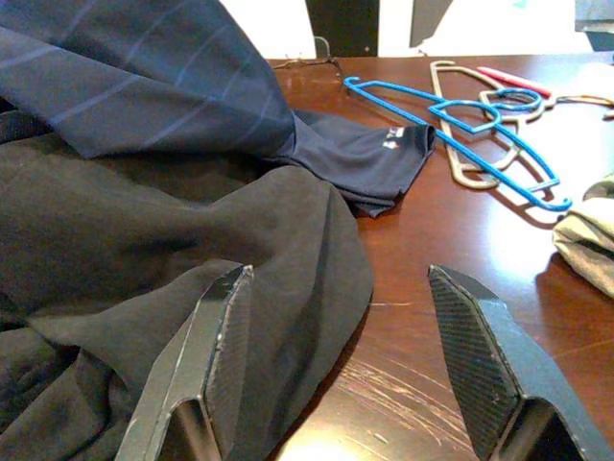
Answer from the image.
Query: the depth at the spot at pixel (x=435, y=90)?
Result: 51.3 centimeters
Query: Between the spot at pixel (x=582, y=371) and the spot at pixel (x=377, y=194), which is at greater depth?
Result: the spot at pixel (x=377, y=194)
Query: Where along the depth axis is the black garment at (x=145, y=249), counting from the camera?
Result: 18.0 centimeters
Query: How much distance lies between the black garment at (x=145, y=249) and the spot at pixel (x=418, y=270), point to point?
Result: 17.2 centimeters
